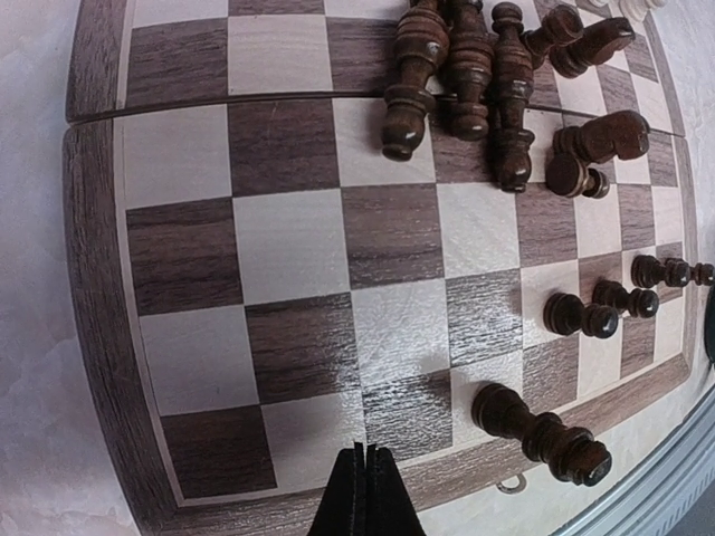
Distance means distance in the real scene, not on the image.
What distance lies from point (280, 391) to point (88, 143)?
9.2cm

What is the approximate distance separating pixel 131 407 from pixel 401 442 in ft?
0.28

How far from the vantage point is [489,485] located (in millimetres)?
133

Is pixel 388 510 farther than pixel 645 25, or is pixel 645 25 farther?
pixel 645 25

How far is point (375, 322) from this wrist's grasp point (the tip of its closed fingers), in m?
0.04

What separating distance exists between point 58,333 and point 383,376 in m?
0.12

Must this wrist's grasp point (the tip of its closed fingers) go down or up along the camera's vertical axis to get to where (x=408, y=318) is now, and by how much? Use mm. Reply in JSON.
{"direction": "up", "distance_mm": 35}

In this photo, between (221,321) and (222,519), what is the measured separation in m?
0.07

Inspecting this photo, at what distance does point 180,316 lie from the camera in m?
0.10

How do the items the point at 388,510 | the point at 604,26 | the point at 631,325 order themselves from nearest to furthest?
1. the point at 388,510
2. the point at 604,26
3. the point at 631,325

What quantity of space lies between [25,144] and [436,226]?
15.2cm

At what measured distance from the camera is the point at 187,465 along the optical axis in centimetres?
10.2

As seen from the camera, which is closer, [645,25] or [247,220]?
[247,220]

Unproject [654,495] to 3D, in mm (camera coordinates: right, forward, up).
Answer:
(230, 210, -177)

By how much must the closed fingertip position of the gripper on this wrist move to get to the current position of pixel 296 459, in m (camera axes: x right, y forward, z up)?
(-0.021, 0.018, -0.009)

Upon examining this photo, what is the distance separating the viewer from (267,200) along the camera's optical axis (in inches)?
4.19

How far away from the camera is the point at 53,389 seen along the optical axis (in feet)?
0.36

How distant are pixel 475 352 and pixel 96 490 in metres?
0.15

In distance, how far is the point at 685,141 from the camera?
16.4 cm

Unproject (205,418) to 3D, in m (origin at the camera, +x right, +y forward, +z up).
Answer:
(-0.045, 0.104, -0.044)

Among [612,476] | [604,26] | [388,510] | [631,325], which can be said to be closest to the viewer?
[388,510]

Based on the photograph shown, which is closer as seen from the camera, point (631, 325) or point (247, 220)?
point (247, 220)

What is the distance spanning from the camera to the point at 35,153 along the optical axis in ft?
0.35

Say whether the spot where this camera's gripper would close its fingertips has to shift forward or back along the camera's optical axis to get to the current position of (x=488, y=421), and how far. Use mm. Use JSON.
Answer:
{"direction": "forward", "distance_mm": 27}

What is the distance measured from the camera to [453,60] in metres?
0.11

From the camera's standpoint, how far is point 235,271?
0.10 metres

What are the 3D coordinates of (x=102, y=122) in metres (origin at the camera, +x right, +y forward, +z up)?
(-0.073, 0.091, 0.042)
